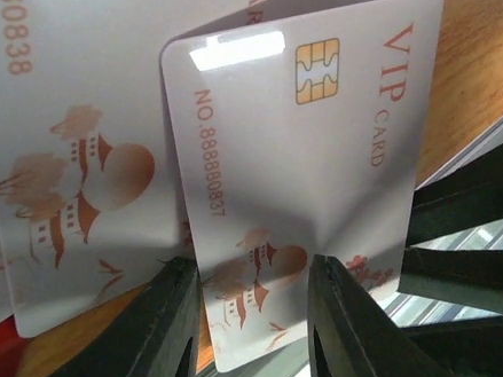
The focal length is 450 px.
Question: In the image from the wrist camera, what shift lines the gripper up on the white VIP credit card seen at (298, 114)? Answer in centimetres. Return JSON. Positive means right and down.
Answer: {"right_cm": 0.8, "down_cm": -3.7}

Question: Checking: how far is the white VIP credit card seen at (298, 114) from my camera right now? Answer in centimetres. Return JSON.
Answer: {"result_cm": 8.2}

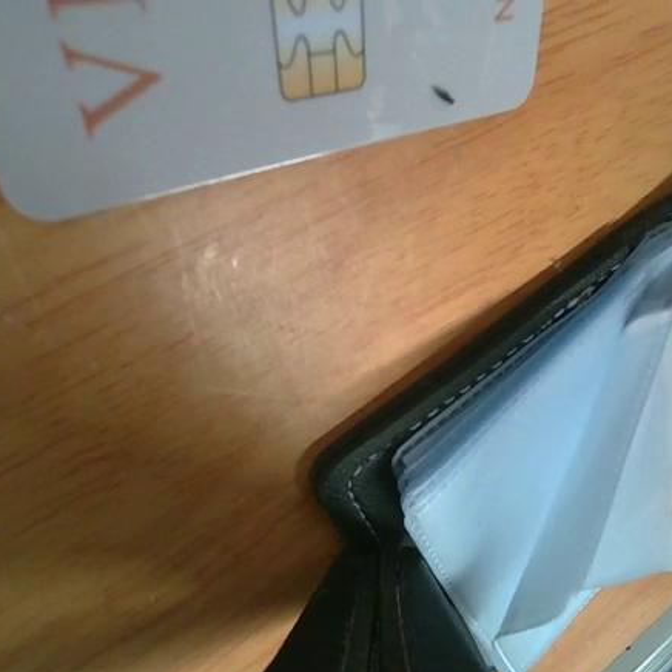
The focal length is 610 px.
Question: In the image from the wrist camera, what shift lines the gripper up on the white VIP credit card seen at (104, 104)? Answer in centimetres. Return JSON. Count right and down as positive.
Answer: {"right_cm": -2.0, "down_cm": -7.0}

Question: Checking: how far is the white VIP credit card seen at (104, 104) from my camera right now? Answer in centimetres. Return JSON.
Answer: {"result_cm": 4.5}

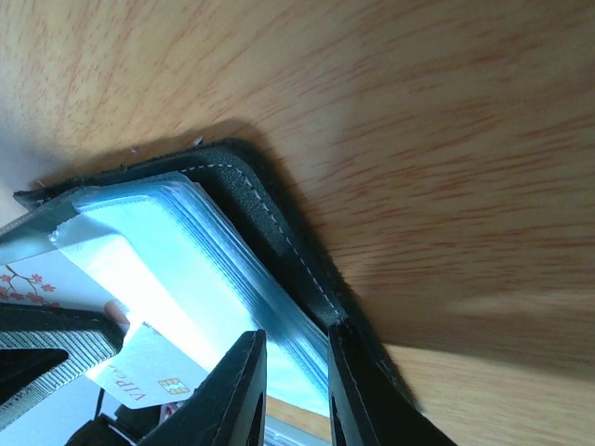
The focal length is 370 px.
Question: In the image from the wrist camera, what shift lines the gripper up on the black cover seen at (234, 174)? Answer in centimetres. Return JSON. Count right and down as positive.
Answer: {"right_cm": -1.2, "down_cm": -5.0}

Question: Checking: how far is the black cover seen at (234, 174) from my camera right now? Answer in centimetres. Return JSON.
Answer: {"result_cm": 6.7}

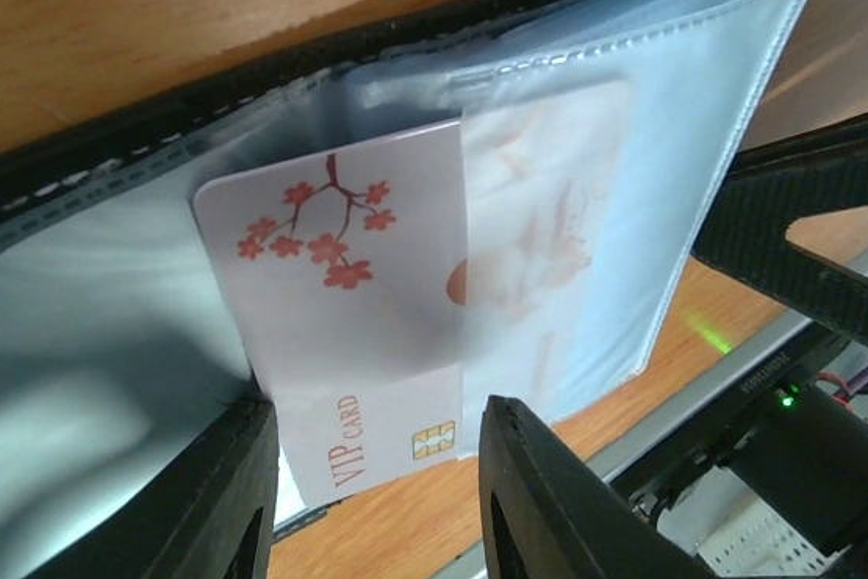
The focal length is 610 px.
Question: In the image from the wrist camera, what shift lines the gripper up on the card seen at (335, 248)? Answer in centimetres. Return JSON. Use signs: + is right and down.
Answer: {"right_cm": -0.6, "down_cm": -3.4}

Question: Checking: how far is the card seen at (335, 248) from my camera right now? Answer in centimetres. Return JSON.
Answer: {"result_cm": 7.9}

